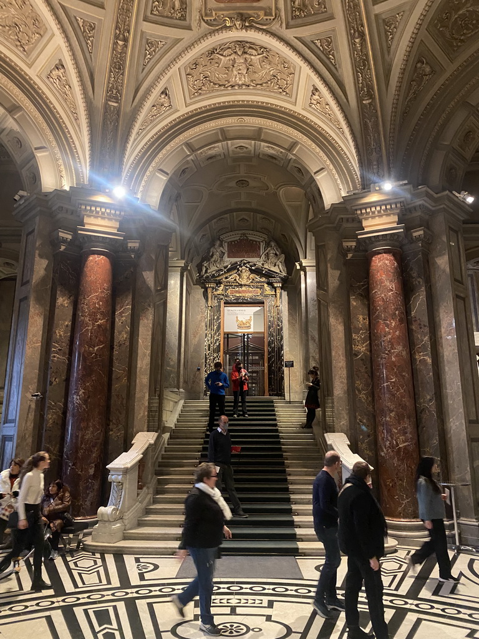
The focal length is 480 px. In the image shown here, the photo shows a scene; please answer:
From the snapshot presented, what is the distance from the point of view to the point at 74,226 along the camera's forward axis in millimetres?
8227

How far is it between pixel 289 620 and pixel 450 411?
15.2 feet

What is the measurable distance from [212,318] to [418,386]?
8.72 m

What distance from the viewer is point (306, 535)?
645cm

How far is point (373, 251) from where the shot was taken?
8.04 m

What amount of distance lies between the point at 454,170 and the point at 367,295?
2.96m

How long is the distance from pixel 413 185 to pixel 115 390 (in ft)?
20.4

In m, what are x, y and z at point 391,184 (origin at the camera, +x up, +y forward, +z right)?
(2.28, 8.03, 2.56)

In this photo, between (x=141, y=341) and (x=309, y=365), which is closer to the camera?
(x=141, y=341)

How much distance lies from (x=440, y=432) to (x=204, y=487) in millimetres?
4996

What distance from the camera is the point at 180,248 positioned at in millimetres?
13641

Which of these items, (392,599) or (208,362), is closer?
(392,599)

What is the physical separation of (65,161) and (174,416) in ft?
19.4

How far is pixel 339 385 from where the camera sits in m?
8.27

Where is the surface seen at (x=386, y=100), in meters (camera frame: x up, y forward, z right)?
(3.87, 8.40, 2.59)

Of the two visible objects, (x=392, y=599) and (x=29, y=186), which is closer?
(x=392, y=599)

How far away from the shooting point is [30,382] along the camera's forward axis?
7.57 metres

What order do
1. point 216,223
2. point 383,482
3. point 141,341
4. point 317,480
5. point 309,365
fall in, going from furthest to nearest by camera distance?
point 216,223 > point 309,365 > point 141,341 > point 383,482 > point 317,480

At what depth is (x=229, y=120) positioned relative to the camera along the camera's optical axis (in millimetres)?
9539

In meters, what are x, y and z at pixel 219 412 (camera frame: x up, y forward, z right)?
(-2.09, 10.69, -0.46)

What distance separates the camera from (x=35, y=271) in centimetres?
792

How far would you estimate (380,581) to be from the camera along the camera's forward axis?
331 cm

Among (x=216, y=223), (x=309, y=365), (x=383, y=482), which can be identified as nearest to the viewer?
(x=383, y=482)
